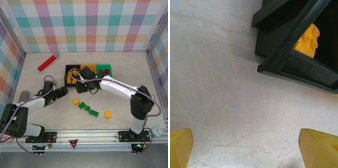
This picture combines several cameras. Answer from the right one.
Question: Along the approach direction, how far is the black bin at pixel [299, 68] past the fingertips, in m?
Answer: ~0.048 m

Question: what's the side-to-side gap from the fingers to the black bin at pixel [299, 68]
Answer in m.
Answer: right by 0.048 m

